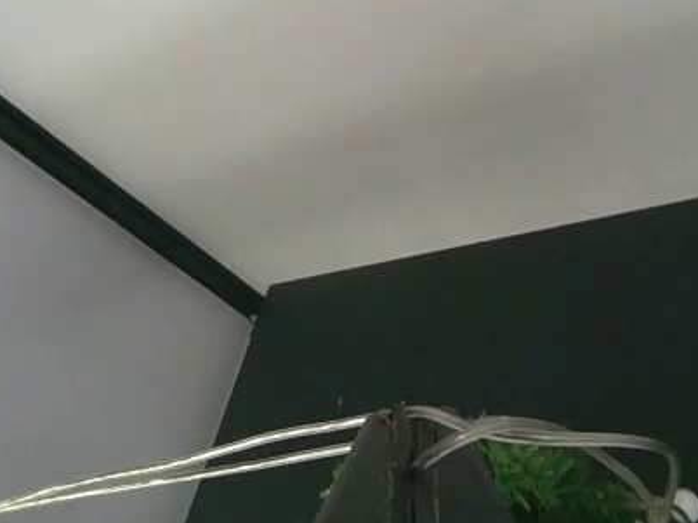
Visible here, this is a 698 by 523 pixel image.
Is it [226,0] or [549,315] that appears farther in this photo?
[549,315]

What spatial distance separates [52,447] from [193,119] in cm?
38.6

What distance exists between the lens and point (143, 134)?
749 millimetres

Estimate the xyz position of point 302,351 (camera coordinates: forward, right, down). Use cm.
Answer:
(84.2, -5.5, 10.8)

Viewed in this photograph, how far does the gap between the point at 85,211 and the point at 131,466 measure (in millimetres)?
308

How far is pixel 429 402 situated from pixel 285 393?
0.21 m

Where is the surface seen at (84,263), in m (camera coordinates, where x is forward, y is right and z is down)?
(0.826, -0.312, 0.001)

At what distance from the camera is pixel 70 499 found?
77.2 cm

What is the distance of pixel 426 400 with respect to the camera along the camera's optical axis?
682mm

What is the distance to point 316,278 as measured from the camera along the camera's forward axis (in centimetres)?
90.7

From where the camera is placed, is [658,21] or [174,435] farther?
[174,435]

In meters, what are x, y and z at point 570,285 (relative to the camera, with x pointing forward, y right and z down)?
(0.647, 0.214, 0.023)

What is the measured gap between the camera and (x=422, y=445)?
85 millimetres

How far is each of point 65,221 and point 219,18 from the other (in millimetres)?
361

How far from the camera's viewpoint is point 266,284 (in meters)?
0.97

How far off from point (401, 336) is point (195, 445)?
338mm

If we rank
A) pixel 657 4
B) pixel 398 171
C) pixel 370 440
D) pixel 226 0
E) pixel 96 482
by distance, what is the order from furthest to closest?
pixel 96 482 > pixel 398 171 > pixel 226 0 > pixel 657 4 > pixel 370 440

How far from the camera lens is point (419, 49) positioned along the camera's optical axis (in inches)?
21.73

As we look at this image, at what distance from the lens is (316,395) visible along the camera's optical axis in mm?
785

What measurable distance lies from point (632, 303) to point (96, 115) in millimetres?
579

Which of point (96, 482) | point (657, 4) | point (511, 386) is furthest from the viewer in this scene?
point (96, 482)

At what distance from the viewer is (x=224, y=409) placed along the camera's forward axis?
3.147ft

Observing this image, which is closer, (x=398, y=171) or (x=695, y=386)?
(x=695, y=386)
